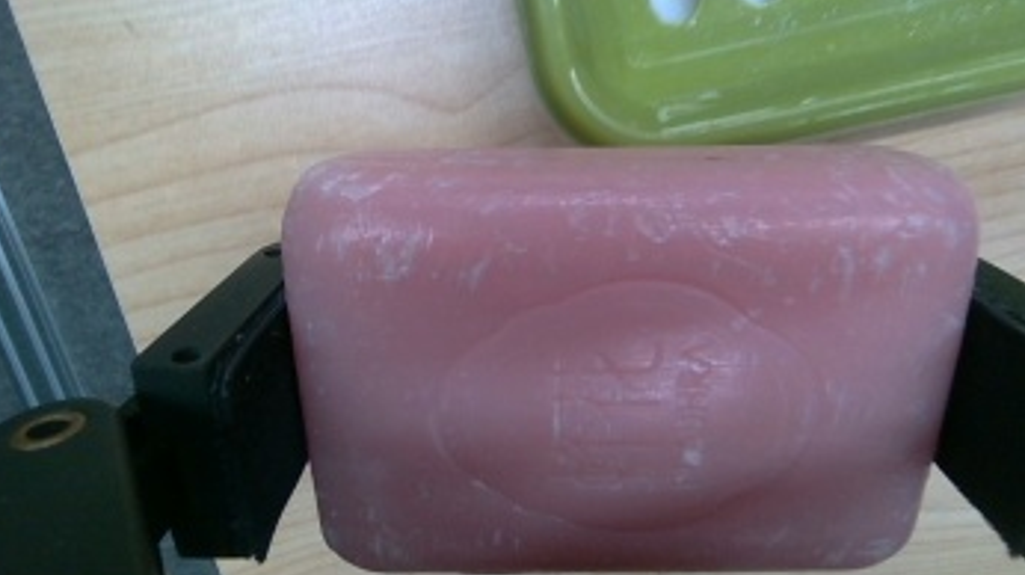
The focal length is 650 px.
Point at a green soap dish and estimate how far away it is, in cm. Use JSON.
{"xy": [742, 22], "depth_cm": 13.2}
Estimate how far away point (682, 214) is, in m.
0.07
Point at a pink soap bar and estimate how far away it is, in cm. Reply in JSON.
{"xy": [629, 339], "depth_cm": 7.1}
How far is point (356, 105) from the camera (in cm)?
14.5
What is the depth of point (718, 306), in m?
0.07
